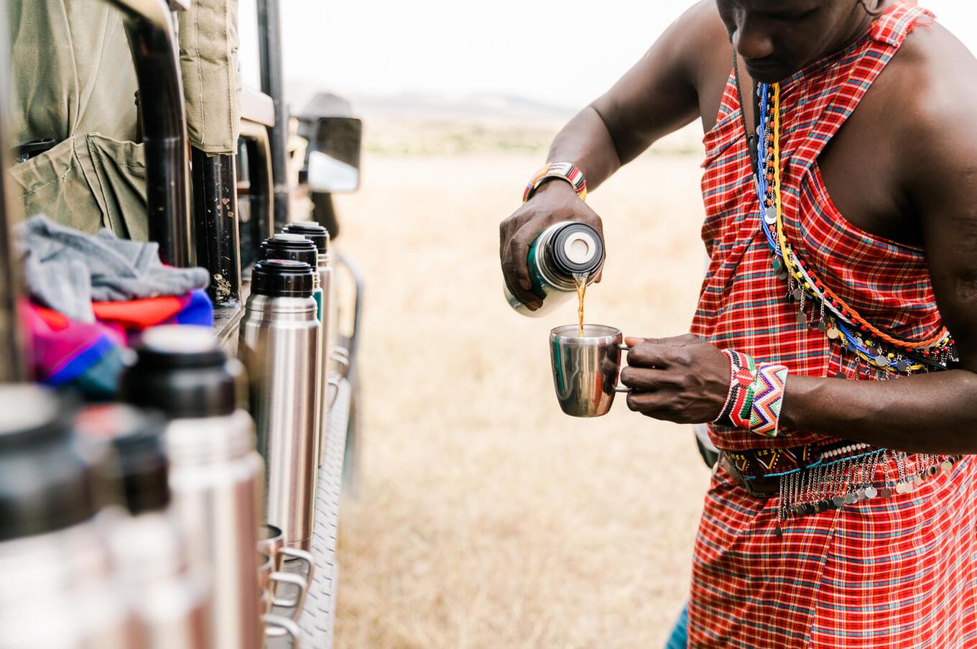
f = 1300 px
range to the black thermos lid at column 183, row 374 = 0.8 metres
the beaded necklace at column 810, row 284–the black thermos lid at column 183, row 374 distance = 0.9 metres
less depth (the point at column 632, row 95 vs the beaded necklace at column 810, row 284) = the beaded necklace at column 810, row 284
farther from viewpoint the point at column 302, row 300 vs the point at column 728, row 205 = the point at column 728, row 205
Distance (the point at column 302, row 300, the point at column 632, row 95) = 0.8 metres
straight-line distance the point at column 858, row 479 to the point at column 728, row 205 = 0.4 metres
the point at column 858, row 479 distance from viewpoint = 1.5 metres
